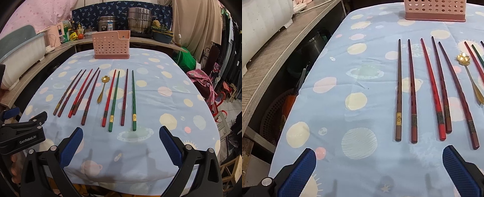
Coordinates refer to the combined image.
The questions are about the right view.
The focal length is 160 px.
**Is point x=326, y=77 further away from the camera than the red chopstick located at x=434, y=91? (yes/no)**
Yes

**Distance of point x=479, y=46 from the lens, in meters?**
Roughly 0.260 meters from the viewpoint.

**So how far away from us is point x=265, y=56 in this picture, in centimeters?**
Somewhere near 31.8 centimeters.

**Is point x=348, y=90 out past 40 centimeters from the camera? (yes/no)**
No

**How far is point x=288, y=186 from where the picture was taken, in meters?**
Maybe 0.070 meters.

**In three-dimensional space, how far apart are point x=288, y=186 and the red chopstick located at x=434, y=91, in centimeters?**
21.7 centimeters or so.

